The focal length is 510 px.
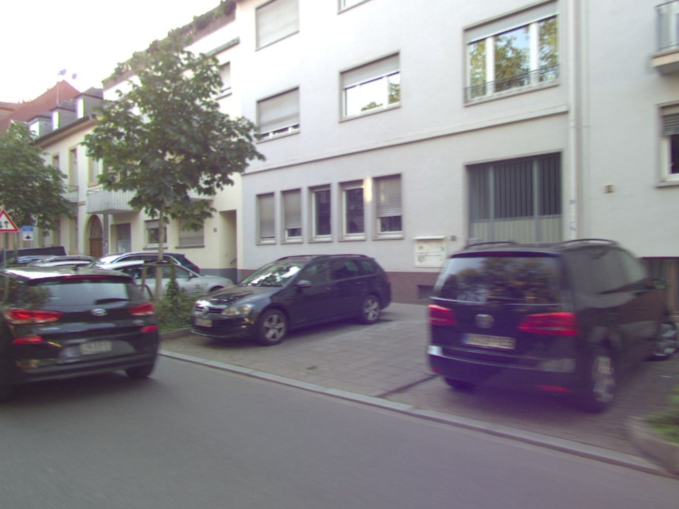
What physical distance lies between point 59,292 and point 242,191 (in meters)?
13.5

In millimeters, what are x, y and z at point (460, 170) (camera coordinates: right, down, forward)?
(2960, -1989, 12217)

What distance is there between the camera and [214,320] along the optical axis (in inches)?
332

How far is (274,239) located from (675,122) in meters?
12.0

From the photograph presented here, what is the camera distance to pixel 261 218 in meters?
18.0

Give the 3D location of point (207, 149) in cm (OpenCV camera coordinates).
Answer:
(-285, -222, 1121)

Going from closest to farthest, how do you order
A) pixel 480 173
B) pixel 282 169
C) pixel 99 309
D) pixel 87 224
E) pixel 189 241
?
pixel 99 309, pixel 480 173, pixel 282 169, pixel 189 241, pixel 87 224

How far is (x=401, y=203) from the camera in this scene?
1371 centimetres

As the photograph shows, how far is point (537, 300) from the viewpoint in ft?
14.6

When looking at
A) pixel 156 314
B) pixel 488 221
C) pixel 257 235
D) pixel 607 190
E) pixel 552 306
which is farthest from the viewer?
pixel 257 235

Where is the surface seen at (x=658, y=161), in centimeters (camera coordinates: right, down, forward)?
(597, -169, 917)

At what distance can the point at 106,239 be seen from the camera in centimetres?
2675

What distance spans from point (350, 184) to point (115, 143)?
6.31 m

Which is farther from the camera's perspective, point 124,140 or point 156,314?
point 124,140

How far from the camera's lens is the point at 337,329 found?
10160 millimetres

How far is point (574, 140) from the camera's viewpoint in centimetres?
1023

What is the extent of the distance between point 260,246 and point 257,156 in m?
7.24

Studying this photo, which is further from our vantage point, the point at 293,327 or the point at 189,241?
the point at 189,241

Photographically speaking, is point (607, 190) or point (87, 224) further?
point (87, 224)

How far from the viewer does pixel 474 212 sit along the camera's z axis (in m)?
12.5

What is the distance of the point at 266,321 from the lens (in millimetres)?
8658

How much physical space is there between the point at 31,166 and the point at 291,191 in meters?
9.50

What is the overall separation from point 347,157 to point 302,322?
22.8 feet
